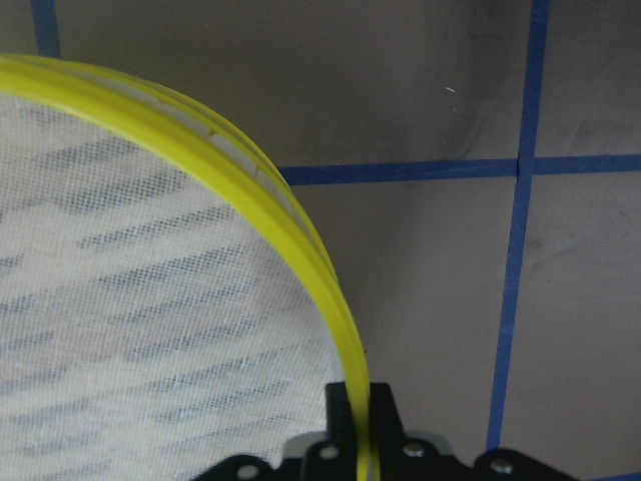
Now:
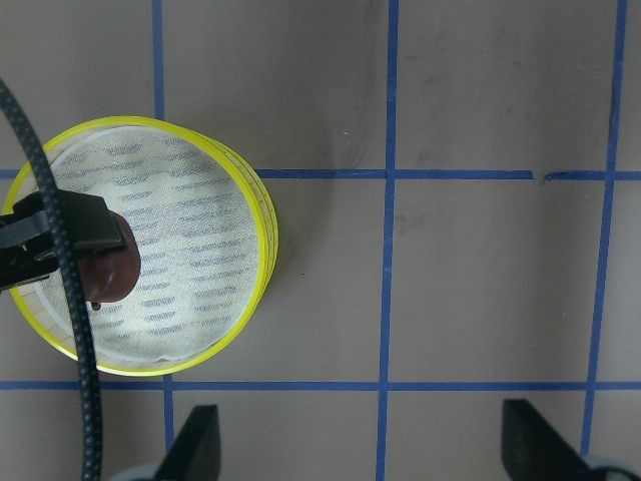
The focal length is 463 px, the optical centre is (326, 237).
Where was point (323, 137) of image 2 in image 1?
[405, 100]
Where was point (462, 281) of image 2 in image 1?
[621, 336]
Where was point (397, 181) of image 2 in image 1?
[535, 179]
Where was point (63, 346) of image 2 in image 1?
out of view
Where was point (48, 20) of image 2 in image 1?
out of view
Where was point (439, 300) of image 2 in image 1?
[584, 369]
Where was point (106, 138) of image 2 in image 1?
out of view
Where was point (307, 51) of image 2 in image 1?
out of view
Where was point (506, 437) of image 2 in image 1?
on the gripper
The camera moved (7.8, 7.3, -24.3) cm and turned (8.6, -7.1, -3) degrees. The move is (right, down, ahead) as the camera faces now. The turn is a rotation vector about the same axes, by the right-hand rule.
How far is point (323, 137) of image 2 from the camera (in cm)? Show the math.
Same point in image 1: (405, 100)
Lens distortion: small
Corrected for the turn = (405, 100) rotated by (-8.6, 7.1, 3) degrees = (467, 176)
Disparity in x = 467 - 323 = 144 px
Pixels from centre = 467 - 326 = 141 px
Depth = (focal length · move right - pixels from centre · move ahead) / disparity = (463 · 7.8 - 141 · (-24.3)) / 144 = (3611.4 - (-3426.3)) / 144 = 7037.7 / 144 = 48.9 cm
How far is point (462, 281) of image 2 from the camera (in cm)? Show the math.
Same point in image 1: (621, 336)
Lens distortion: small
Corrected for the turn = (621, 336) rotated by (-8.6, 7.1, 3) degrees = (719, 445)
Disparity in x = 719 - 462 = 257 px
Pixels from centre = 719 - 326 = 393 px
Depth = (focal length · move right - pixels from centre · move ahead) / disparity = (463 · 7.8 - 393 · (-24.3)) / 257 = (3611.4 - (-9549.9)) / 257 = 13161.3 / 257 = 51.2 cm
